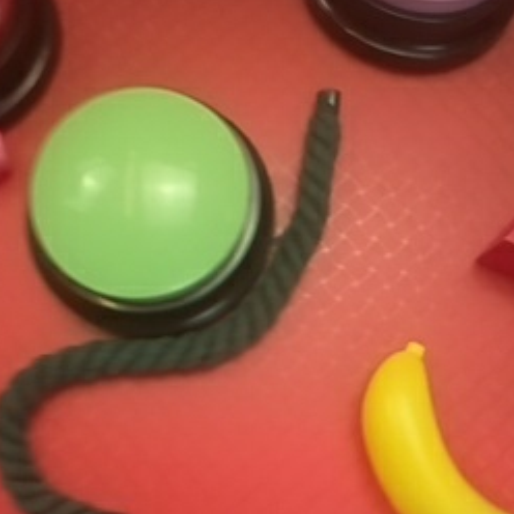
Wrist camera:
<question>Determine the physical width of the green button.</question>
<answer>7.3 cm</answer>
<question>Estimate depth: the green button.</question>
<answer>21.9 cm</answer>
